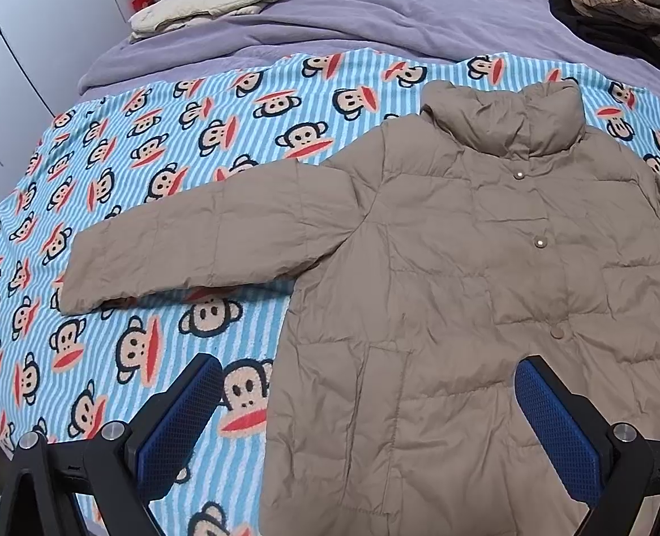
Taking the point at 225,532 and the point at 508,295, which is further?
the point at 508,295

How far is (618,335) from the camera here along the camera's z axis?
0.837 ft

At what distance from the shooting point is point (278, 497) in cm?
24.1

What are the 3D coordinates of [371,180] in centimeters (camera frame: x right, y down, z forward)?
(4.7, -10.1, 39.1)

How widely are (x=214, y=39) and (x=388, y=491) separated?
88.5cm

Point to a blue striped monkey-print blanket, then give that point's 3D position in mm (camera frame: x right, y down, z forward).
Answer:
(148,186), at (-287, -123, 482)

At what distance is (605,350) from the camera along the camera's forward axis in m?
0.255

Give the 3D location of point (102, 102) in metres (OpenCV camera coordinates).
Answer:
(-0.555, -0.381, 0.632)

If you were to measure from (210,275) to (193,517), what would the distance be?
0.243 m

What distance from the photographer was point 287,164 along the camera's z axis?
41.6cm

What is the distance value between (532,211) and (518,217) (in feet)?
0.068

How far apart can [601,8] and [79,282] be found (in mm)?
1178

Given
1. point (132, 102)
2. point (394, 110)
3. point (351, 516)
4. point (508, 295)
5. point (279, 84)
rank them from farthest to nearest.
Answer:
point (132, 102) → point (279, 84) → point (394, 110) → point (508, 295) → point (351, 516)

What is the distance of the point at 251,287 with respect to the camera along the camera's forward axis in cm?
38.4

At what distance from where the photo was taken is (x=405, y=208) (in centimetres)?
37.2

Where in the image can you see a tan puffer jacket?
[505,300]

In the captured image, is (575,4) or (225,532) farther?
(575,4)

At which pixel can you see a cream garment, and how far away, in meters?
(205, 2), 0.682 meters

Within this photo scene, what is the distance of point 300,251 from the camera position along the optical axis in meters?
0.354

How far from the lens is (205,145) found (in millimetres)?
502
